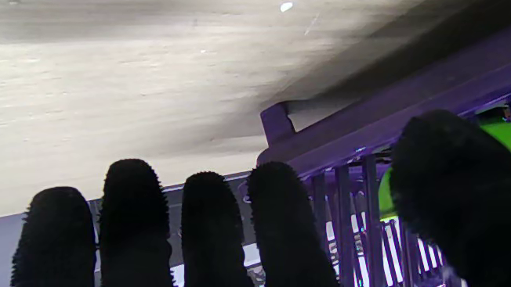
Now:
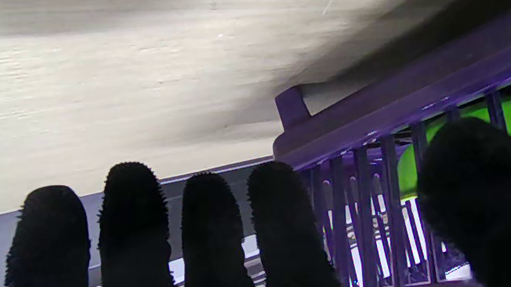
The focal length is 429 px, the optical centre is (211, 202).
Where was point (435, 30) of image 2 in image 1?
[418, 52]
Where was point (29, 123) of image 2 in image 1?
[9, 132]
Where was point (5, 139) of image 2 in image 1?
out of view
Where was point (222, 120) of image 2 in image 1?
[208, 134]
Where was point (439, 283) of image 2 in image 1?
out of view
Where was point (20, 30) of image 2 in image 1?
out of view
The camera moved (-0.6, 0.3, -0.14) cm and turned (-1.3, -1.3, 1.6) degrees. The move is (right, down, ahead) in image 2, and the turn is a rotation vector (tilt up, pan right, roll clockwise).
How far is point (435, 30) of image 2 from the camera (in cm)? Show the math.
Match in image 1: (418, 52)
Lens distortion: small
Without the rotation = (418, 52) rotated by (1.3, 1.3, -1.6) degrees = (427, 33)
Parallax in x = 427 - 435 = -8 px, too small to triangulate
Estimated depth ≈ 29.8 cm
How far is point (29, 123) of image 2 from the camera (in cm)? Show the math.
Match in image 1: (9, 132)
Lens distortion: small
Without the rotation = (9, 132) rotated by (1.3, 1.3, -1.6) degrees = (18, 128)
Parallax in x = 18 - 29 = -11 px
Pixels from centre = 18 - 211 = -193 px
Depth = (focal length * move right - pixels from centre * move ahead) / parallax = (429 * (-0.6) - (-193) * (-0.14)) / (-11) = (-257.4 - 27.02) / (-11) = -284.42 / (-11) = 25.9 cm
